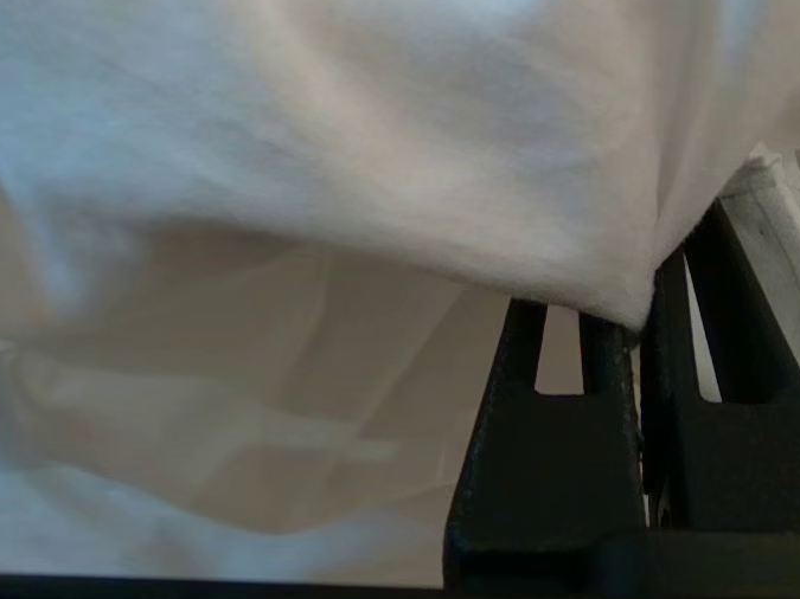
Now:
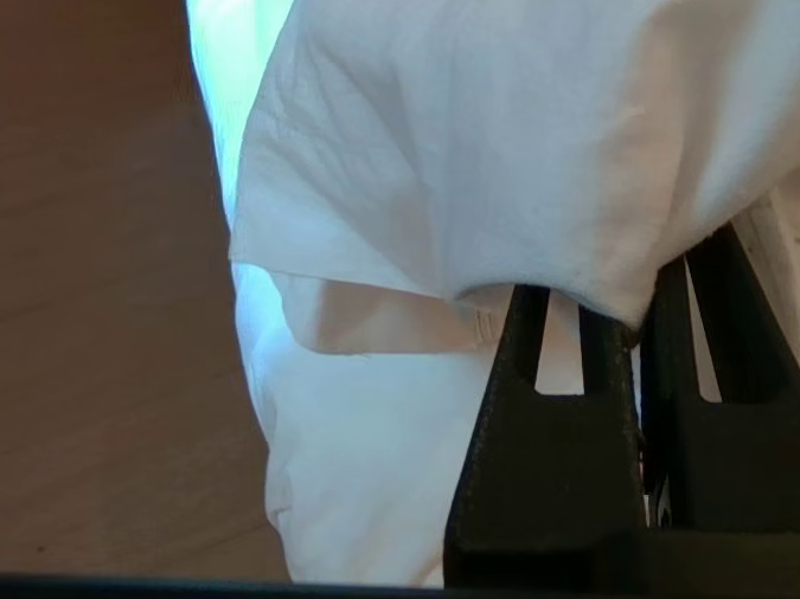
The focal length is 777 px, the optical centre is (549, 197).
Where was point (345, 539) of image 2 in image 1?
out of view
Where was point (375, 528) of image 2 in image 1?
out of view
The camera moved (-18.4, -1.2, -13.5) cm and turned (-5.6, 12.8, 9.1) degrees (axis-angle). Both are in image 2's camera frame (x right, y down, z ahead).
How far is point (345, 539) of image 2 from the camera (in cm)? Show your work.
Same point in image 1: out of view, so can't triangulate
Estimated depth ≈ 27.7 cm
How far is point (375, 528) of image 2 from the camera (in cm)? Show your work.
Same point in image 1: out of view, so can't triangulate
Estimated depth ≈ 27.3 cm
